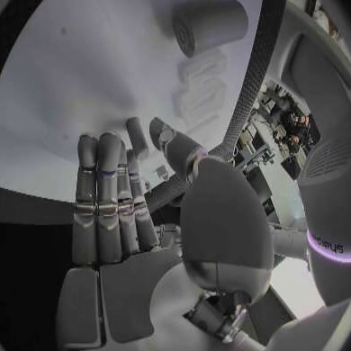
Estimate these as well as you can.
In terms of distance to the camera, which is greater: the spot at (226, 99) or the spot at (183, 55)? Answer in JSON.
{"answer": "spot at (226, 99)"}
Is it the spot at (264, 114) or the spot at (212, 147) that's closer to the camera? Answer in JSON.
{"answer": "spot at (212, 147)"}
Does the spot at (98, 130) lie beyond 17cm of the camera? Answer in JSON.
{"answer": false}
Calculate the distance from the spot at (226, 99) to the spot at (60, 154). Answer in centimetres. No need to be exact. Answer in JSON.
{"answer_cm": 27}
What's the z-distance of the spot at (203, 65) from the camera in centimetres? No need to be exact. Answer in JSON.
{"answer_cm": 13}
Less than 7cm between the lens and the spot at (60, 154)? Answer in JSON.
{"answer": false}
